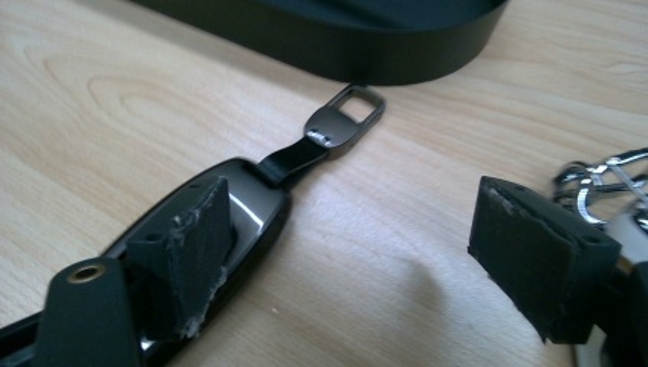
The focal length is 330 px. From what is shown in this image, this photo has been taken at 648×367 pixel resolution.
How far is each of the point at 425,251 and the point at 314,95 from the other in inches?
3.41

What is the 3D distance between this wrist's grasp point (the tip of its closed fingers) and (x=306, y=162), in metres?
0.03

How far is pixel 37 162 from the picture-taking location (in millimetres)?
133

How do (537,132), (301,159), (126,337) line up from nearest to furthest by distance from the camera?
(126,337), (301,159), (537,132)

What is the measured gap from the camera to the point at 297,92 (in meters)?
0.16

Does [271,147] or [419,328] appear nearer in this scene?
[419,328]

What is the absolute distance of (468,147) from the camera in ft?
0.47

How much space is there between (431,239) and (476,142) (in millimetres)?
53

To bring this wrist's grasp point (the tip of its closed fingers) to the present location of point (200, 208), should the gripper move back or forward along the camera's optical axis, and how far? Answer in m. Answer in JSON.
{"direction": "back", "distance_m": 0.037}

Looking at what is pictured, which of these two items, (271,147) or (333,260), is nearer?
(333,260)

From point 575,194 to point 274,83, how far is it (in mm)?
133

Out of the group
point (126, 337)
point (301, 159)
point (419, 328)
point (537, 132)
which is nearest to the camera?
point (126, 337)

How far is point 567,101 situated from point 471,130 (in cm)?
5.7

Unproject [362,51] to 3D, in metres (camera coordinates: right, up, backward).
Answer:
(0.017, 0.057, -0.144)

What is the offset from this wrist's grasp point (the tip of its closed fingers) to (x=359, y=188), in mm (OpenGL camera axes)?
(6, 4, -19)

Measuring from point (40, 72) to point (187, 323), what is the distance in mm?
163

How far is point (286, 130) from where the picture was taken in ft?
0.48

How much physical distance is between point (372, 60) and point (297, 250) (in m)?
0.09

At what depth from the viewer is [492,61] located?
17.4 cm

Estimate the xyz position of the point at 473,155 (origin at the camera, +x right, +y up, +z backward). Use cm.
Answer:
(6.4, 1.2, -14.2)

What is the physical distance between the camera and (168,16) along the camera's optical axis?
0.18m

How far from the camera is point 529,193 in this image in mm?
82

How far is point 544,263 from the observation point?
6.8 centimetres

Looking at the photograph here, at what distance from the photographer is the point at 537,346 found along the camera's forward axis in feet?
0.34

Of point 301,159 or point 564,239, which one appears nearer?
point 564,239

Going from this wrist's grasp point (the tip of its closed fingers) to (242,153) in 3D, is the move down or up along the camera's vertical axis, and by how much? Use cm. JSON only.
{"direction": "up", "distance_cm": 1.9}

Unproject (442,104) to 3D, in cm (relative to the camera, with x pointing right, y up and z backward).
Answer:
(5.6, 3.7, -15.7)
